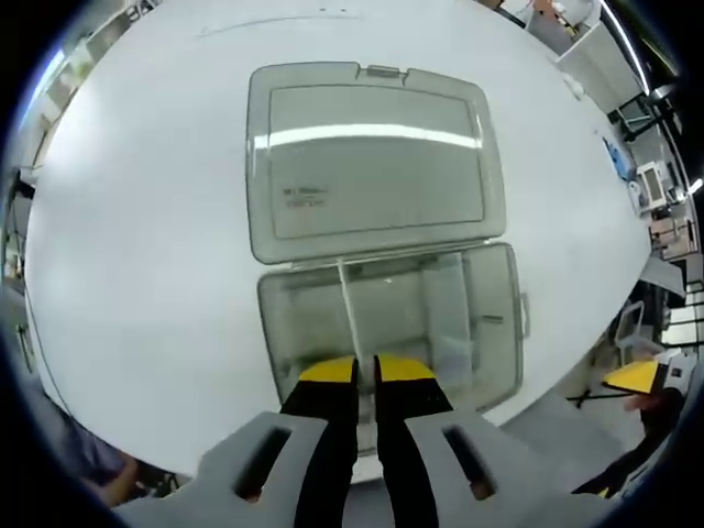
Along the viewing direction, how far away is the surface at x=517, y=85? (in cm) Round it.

27 centimeters.

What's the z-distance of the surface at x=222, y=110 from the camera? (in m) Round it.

0.16 meters.

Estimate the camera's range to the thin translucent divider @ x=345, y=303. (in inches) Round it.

6 inches.

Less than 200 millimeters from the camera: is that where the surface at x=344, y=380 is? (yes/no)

Yes.

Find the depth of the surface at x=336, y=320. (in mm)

156 millimeters.

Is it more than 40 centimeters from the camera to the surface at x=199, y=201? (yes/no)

No.

